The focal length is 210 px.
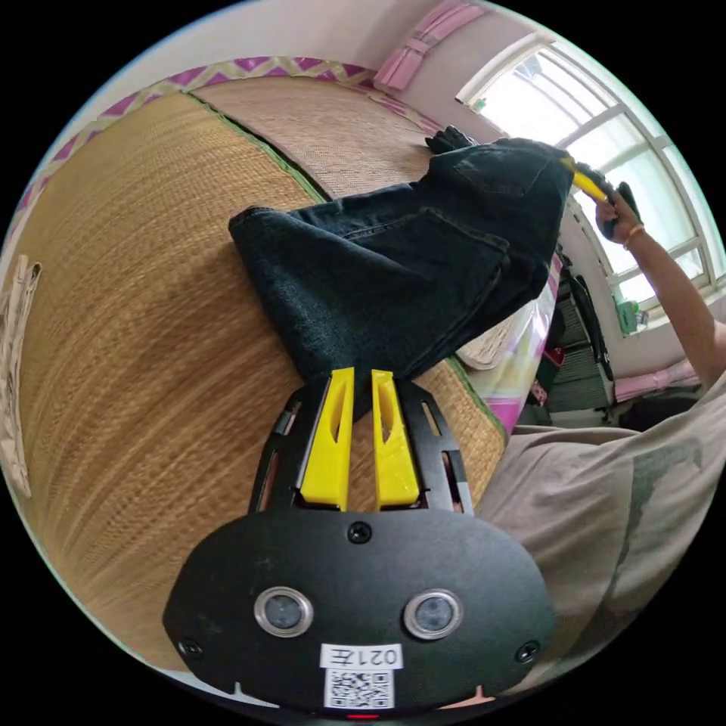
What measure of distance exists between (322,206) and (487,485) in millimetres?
482

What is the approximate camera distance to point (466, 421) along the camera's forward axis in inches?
11.07

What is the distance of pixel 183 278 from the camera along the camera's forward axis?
0.169 metres

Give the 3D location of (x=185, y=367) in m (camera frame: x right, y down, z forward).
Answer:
(-0.171, -0.001, 0.161)

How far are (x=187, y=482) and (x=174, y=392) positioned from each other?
8.7cm

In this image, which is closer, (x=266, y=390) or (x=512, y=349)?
(x=266, y=390)

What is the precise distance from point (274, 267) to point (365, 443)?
212mm

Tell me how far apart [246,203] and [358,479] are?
378 mm

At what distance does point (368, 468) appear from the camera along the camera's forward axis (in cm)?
21.2

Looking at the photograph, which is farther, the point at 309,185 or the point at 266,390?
the point at 309,185

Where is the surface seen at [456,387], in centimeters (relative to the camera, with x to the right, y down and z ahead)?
(13.2, 2.6, 29.0)

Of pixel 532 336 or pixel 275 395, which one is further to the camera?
pixel 532 336

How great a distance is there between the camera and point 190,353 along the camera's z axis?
16.5 centimetres

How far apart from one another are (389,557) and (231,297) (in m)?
0.242

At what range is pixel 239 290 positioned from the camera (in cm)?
19.5

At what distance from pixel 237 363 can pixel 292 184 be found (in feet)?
0.968

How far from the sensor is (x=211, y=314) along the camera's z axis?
0.179 metres

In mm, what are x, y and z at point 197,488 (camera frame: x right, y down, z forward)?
(-158, 112, 144)

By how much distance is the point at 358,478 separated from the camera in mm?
205

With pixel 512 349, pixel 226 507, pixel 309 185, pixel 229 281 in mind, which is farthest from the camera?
pixel 512 349

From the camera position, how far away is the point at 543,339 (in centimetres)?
50.2

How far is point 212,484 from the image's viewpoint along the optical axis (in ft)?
0.497

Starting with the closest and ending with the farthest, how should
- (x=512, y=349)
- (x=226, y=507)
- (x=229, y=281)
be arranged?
(x=226, y=507) < (x=229, y=281) < (x=512, y=349)
